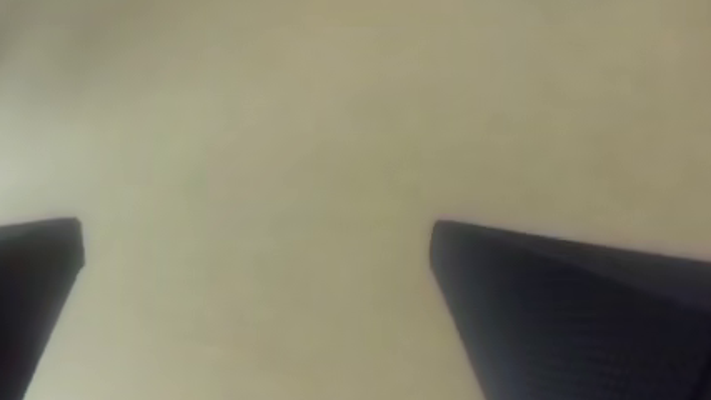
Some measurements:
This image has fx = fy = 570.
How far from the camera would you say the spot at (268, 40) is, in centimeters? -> Depth: 28.4 centimeters.
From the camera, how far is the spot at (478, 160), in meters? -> Looks like 0.250 meters.
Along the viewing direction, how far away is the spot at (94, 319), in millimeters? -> Approximately 251 millimeters.
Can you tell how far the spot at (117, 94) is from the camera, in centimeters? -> 28.8 centimeters.
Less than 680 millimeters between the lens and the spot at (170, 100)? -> yes
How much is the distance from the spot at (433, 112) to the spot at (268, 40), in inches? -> Close to 3.7 inches.
